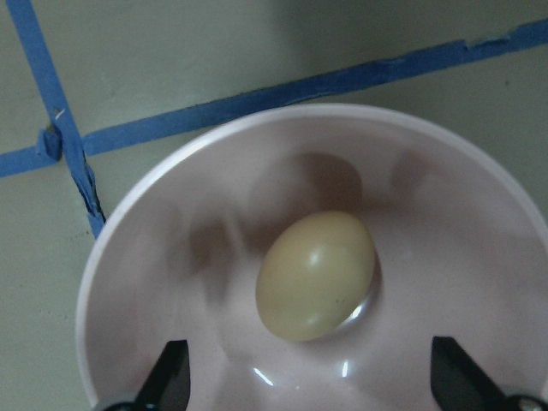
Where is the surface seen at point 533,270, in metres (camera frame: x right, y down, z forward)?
(0.077, 0.019, 0.119)

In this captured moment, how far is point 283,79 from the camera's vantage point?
170 millimetres

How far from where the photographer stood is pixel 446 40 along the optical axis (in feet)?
0.55

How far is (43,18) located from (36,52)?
0.01m

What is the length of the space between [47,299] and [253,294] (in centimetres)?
10.1

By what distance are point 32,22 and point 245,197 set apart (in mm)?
113

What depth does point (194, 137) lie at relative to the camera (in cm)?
17.6

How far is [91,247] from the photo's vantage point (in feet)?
0.61

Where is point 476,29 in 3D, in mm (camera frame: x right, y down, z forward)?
(84, -74, 166)

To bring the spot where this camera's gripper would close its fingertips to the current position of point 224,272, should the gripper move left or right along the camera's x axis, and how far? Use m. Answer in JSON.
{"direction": "left", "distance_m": 0.036}

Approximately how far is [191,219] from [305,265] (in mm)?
49

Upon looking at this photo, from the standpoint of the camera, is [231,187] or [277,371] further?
[277,371]

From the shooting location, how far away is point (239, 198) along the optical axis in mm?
167

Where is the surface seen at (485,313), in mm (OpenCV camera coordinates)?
(74, 38, 141)

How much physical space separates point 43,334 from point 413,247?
0.18m

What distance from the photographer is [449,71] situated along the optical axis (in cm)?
17.0

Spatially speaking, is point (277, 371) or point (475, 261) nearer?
point (475, 261)

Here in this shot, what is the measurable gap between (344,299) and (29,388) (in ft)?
0.57

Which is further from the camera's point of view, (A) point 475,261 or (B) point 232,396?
(B) point 232,396

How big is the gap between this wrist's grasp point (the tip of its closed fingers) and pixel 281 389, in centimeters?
3.3

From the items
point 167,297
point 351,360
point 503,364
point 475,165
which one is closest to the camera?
point 475,165

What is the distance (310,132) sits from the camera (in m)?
0.13

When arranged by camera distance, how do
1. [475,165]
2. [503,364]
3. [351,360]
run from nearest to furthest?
[475,165] → [503,364] → [351,360]

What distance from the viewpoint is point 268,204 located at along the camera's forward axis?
17.3 centimetres

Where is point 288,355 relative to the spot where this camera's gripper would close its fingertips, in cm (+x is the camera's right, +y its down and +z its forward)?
(-0.7, 1.3, 2.7)

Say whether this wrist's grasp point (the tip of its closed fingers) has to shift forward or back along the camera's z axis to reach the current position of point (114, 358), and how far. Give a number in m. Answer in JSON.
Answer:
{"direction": "back", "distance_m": 0.027}

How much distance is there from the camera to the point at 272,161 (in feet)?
0.51
